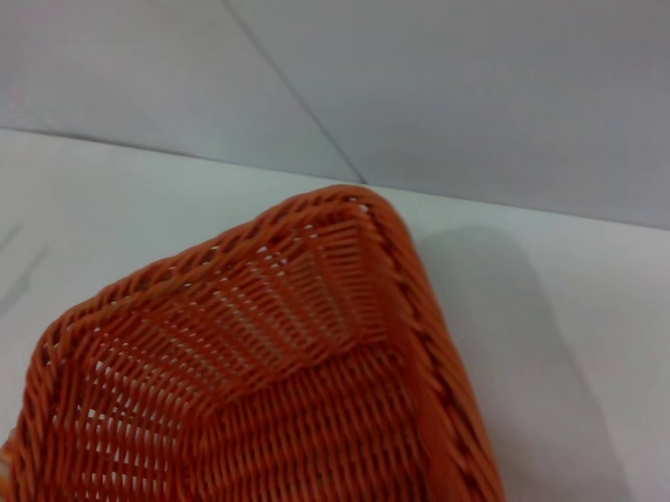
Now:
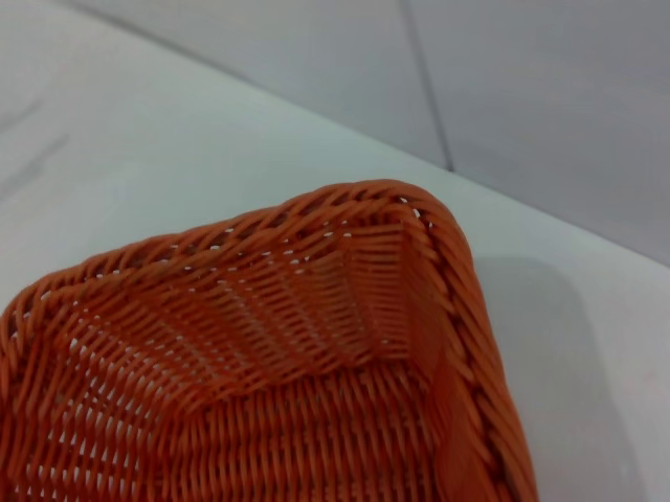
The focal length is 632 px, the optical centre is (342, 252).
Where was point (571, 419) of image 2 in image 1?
[527, 354]
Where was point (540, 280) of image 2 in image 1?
[485, 244]
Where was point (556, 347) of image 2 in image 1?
[506, 297]
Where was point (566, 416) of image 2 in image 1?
[523, 352]
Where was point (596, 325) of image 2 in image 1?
[536, 271]
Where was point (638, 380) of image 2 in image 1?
[577, 308]
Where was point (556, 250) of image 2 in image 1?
[493, 216]
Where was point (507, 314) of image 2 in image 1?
[462, 279]
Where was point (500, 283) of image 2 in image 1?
[453, 255]
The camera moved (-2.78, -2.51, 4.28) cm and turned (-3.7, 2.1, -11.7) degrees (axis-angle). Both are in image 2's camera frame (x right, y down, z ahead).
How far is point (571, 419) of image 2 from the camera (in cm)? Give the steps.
In image 1: (527, 354)
Lens distortion: small
Without the rotation = (527, 354) rotated by (3.7, -2.1, 11.7) degrees = (481, 344)
Disparity in x = 481 - 571 = -90 px
Pixels from centre = 481 - 342 = 139 px
Depth = (focal length * move right - pixels from centre * move ahead) / disparity = (632 * (-2.78) - 139 * 4.28) / (-90) = (-1756.96 - 594.92) / (-90) = -2351.88 / (-90) = 26.1 cm
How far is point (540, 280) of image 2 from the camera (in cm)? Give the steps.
In image 1: (485, 244)
Lens distortion: small
Without the rotation = (485, 244) rotated by (3.7, -2.1, 11.7) degrees = (464, 230)
Disparity in x = 464 - 540 = -76 px
Pixels from centre = 464 - 342 = 122 px
Depth = (focal length * move right - pixels from centre * move ahead) / disparity = (632 * (-2.78) - 122 * 4.28) / (-76) = (-1756.96 - 522.16) / (-76) = -2279.12 / (-76) = 30.0 cm
